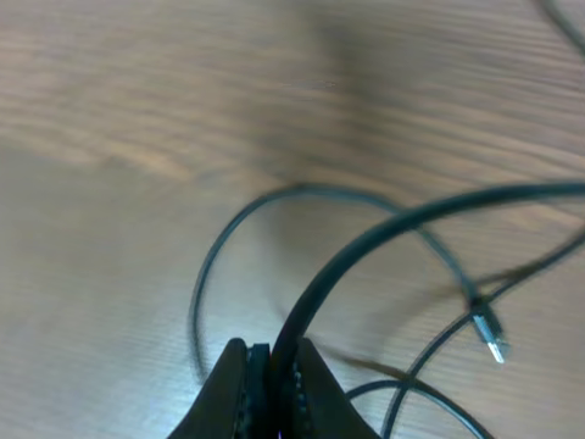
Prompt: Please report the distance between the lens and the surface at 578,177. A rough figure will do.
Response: Looks like 24 cm.

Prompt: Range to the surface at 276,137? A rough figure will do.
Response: The surface at 276,137 sits about 25 cm away.

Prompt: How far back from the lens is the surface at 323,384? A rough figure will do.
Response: The camera is 7 cm from the surface at 323,384.

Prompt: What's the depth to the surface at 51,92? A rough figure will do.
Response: Somewhere near 25 cm.

